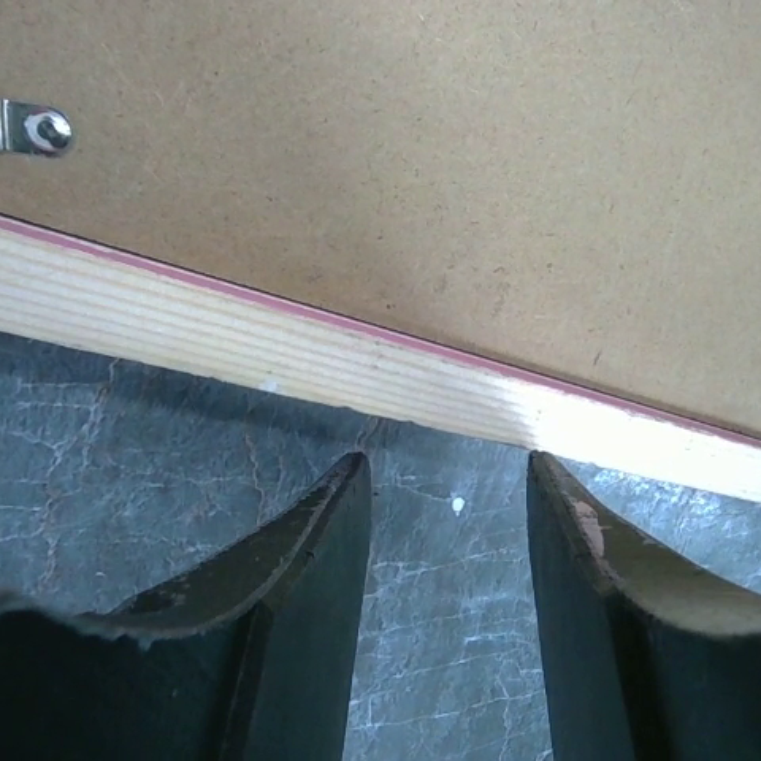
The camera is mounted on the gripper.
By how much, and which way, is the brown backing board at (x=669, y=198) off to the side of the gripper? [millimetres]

51 mm right, more or less.

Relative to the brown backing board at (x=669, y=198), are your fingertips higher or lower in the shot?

The fingertips are lower in the shot.

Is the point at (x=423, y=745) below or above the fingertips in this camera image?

In the camera image, the point at (x=423, y=745) is below the fingertips.

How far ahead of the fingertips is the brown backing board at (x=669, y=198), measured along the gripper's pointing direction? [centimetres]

4.8 cm.

